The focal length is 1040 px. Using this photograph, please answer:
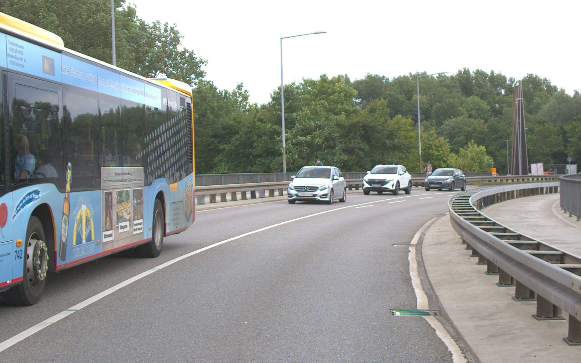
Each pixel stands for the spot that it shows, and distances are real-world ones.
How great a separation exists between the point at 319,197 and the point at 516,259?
105ft

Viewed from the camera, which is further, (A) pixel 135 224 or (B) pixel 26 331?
(A) pixel 135 224

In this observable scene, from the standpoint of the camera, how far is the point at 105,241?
43.5 feet

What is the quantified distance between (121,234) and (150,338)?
517 centimetres

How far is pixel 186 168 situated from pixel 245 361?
10.4 meters

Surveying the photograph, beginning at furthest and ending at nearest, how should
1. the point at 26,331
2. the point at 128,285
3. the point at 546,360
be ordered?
1. the point at 128,285
2. the point at 26,331
3. the point at 546,360

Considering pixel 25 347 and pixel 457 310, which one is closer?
pixel 25 347

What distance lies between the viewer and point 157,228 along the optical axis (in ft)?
52.7

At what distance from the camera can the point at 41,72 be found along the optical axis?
10.9 m

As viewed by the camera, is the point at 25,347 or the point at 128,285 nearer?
the point at 25,347

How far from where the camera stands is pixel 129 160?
17.0 meters

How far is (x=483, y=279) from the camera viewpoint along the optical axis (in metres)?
13.3

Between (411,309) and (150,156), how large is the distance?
6.78 metres

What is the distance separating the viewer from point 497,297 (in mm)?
11441

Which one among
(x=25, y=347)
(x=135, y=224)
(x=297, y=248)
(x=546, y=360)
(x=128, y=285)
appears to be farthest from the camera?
(x=297, y=248)

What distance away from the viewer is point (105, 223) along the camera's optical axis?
13.2m

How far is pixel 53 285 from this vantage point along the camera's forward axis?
37.2 ft

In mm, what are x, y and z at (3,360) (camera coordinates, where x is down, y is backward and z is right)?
(1366, -7795, -2146)

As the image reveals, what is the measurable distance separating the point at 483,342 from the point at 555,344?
26.3 inches

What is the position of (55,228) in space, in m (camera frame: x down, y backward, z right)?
(0.56, -11.44, -2.57)

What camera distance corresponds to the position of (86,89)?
12.5 metres

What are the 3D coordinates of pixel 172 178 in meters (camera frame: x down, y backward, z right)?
(0.01, -17.11, -1.91)

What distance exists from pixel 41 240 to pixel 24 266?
54 cm
